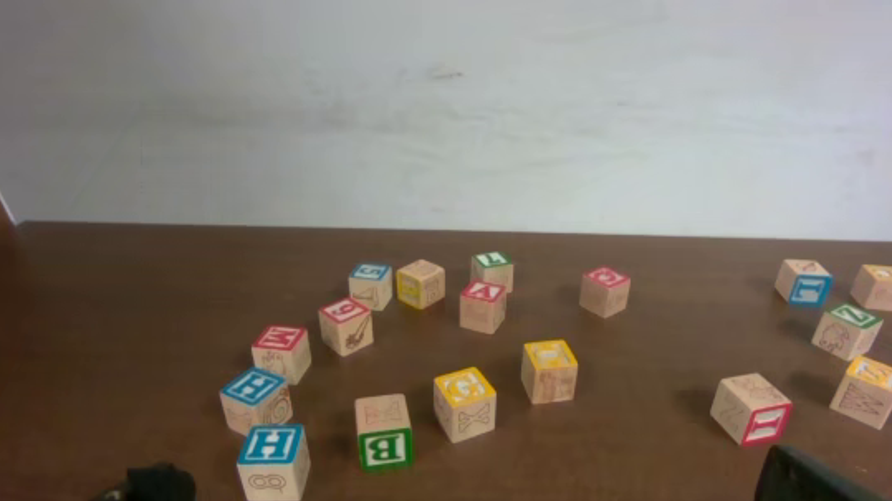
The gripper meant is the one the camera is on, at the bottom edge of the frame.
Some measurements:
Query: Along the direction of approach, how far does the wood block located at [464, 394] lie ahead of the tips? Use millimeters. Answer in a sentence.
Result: The forward offset of the wood block located at [464, 394] from the gripper's fingertips along the gripper's axis is 200 millimeters.
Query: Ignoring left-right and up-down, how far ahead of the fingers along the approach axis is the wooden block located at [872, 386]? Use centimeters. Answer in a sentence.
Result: The forward distance from the fingertips along the gripper's pointing direction to the wooden block located at [872, 386] is 21 centimeters.
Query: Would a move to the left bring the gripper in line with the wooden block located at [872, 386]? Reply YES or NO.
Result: NO
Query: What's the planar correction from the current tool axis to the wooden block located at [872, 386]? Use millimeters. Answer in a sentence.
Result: Aligning the claw with the wooden block located at [872, 386] in the gripper's frame takes 267 millimeters to the right and 130 millimeters down.
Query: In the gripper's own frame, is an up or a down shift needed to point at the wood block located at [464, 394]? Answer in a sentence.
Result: To aim directly at the wood block located at [464, 394], the end effector must shift, in its own frame, down.
